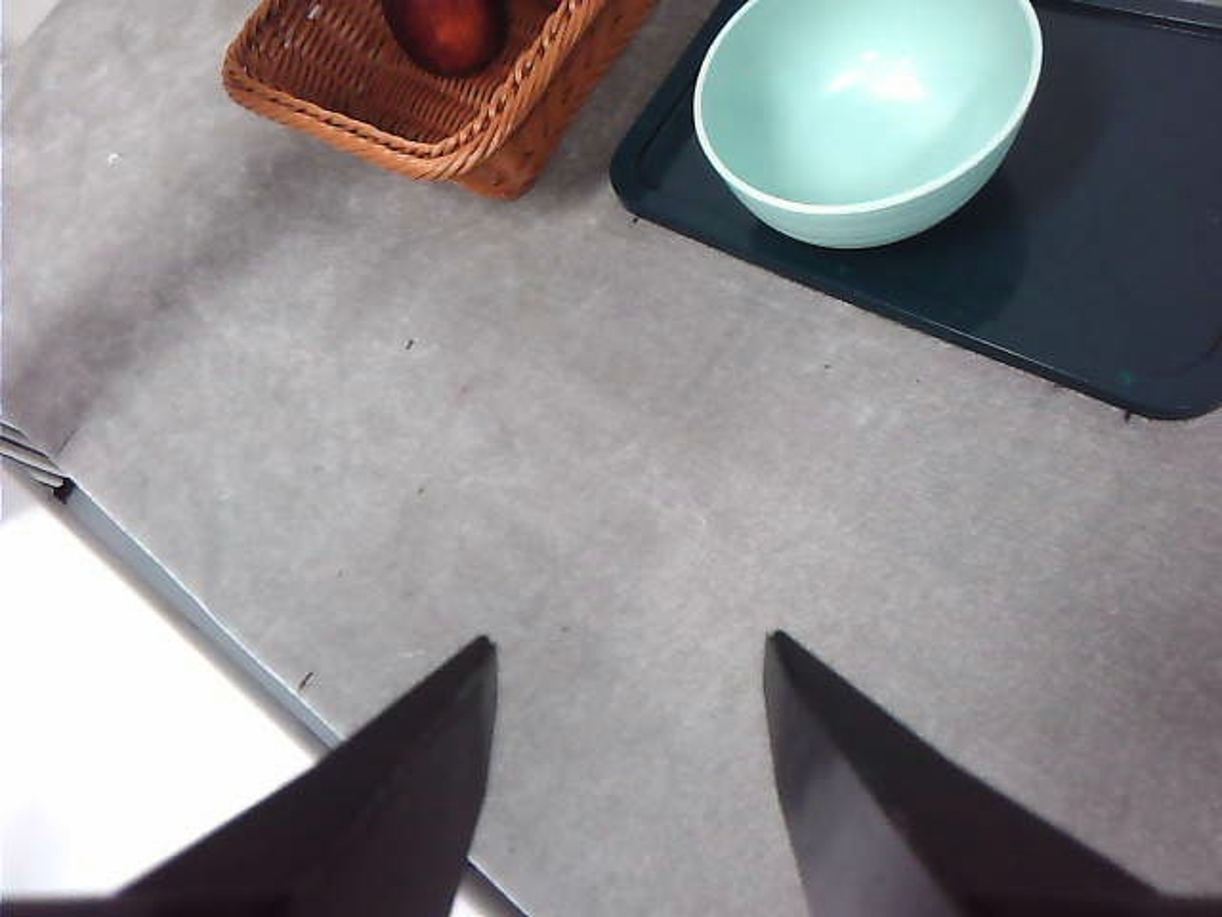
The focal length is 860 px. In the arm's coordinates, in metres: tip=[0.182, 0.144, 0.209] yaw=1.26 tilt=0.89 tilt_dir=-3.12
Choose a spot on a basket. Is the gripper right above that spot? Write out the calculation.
Basket: at (319, 67)
Where the gripper would land: (839, 788)
Gap right in the picture ≈ -0.229 m
Gap up in the picture ≈ 0.362 m
Picture right, in the arm's axes = (cos(yaw), sin(yaw)) = (cos(1.26), sin(1.26)) = (0.306, 0.952)
Picture up, in the arm's axes = (-sin(yaw), cos(yaw)) = (-0.952, 0.306)
Move = gap right * picture right + gap up * picture up = -0.229 * (0.306, 0.952) + 0.362 * (-0.952, 0.306) = (-0.415, -0.107) m
Target = tip + move = (0.182, 0.144) + (-0.415, -0.107) = (-0.233, 0.037) m
Distance to move = sqrt((-0.415)^2 + (-0.107)^2) = 0.429 m
Lined up (within 0.02 m)? 0.429 >= 0.02, so no
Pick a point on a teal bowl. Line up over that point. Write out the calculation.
Teal bowl: at (854, 119)
Where the gripper would land: (839, 788)
Gap right in the picture ≈ 0.036 m
Gap up in the picture ≈ 0.261 m
Picture right, in the arm's axes = (cos(yaw), sin(yaw)) = (cos(1.26), sin(1.26)) = (0.306, 0.952)
Picture up, in the arm's axes = (-sin(yaw), cos(yaw)) = (-0.952, 0.306)
Move = gap right * picture right + gap up * picture up = 0.036 * (0.306, 0.952) + 0.261 * (-0.952, 0.306) = (-0.237, 0.114) m
Target = tip + move = (0.182, 0.144) + (-0.237, 0.114) = (-0.055, 0.258) m
Distance to move = sqrt((-0.237)^2 + 0.114^2) = 0.263 m
Lined up before the move (within 0.02 m)? 0.263 >= 0.02, so no
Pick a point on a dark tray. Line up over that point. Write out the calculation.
Dark tray: at (1079, 272)
Where the gripper would land: (839, 788)
Gap right in the picture ≈ 0.104 m
Gap up in the picture ≈ 0.171 m
Picture right, in the arm's axes = (cos(yaw), sin(yaw)) = (cos(1.26), sin(1.26)) = (0.306, 0.952)
Picture up, in the arm's axes = (-sin(yaw), cos(yaw)) = (-0.952, 0.306)
Move = gap right * picture right + gap up * picture up = 0.104 * (0.306, 0.952) + 0.171 * (-0.952, 0.306) = (-0.131, 0.151) m
Target = tip + move = (0.182, 0.144) + (-0.131, 0.151) = (0.051, 0.295) m
Distance to move = sqrt((-0.131)^2 + 0.151^2) = 0.200 m
Lined up before the move (within 0.02 m)? 0.200 >= 0.02, so no
